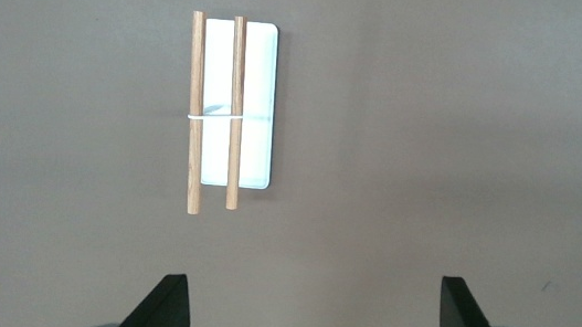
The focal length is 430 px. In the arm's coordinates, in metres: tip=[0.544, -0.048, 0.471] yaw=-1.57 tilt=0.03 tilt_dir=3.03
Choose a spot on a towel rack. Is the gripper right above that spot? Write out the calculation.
Towel rack: at (233, 115)
Going straight down, the gripper lands at: (336, 143)
Error right in the picture ≈ -0.123 m
Error up in the picture ≈ 0.051 m
Picture right, in the arm's axes = (cos(yaw), sin(yaw)) = (cos(-1.57), sin(-1.57)) = (0.001, -1.000)
Picture up, in the arm's axes = (-sin(yaw), cos(yaw)) = (1.000, 0.001)
Move = error right * picture right + error up * picture up = -0.123 * (0.001, -1.000) + 0.051 * (1.000, 0.001) = (0.051, 0.123) m
Goal = tip + move = (0.544, -0.048) + (0.051, 0.123) = (0.595, 0.075) m
Distance to move = sqrt(0.051^2 + 0.123^2) = 0.133 m
Lined up (within 0.02 m)? 0.133 >= 0.02, so no
